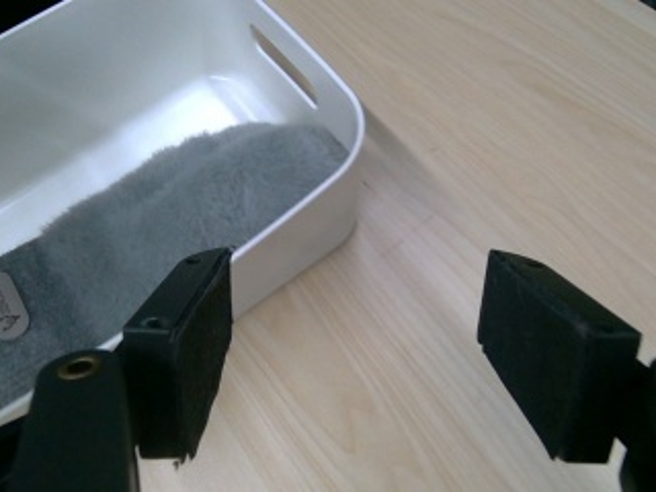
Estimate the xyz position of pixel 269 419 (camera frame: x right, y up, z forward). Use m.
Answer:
(-0.033, -0.097, 0.248)

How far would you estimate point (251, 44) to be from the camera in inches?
11.30

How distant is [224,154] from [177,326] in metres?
0.197

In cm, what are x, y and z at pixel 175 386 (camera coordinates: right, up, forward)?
(-2.3, -2.1, 6.7)

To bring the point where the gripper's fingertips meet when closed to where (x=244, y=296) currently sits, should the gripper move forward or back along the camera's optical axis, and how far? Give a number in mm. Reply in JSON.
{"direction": "forward", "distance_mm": 125}

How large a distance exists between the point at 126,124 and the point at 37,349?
0.617 feet

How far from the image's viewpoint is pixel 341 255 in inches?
11.15

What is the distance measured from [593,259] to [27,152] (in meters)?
0.377

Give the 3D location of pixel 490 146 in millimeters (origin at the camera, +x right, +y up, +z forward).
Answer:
(110, 68, 306)

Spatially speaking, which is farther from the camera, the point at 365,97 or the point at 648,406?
the point at 365,97

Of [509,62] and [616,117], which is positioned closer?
[616,117]

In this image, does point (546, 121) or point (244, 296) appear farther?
point (546, 121)

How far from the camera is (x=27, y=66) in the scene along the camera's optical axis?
0.882 ft

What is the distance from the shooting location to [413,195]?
296mm

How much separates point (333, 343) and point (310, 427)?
0.048 meters

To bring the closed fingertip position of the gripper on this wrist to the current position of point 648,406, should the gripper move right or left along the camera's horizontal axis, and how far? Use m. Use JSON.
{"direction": "right", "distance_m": 0.041}

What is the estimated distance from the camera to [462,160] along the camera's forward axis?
0.996 ft

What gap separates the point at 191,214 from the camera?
0.760 feet

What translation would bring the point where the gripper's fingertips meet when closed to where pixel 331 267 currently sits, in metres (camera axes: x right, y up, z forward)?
(-0.003, -0.007, 0.168)

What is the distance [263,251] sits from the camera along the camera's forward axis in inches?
7.82

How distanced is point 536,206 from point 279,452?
21.4 centimetres

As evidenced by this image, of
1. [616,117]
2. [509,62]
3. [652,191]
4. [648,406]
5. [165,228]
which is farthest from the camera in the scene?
[509,62]

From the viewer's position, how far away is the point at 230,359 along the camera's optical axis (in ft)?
0.862

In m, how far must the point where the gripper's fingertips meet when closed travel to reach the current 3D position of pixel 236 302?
0.139

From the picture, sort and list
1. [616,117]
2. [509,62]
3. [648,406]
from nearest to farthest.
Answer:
1. [648,406]
2. [616,117]
3. [509,62]

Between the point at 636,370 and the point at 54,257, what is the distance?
9.65 inches

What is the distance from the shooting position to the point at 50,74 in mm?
280
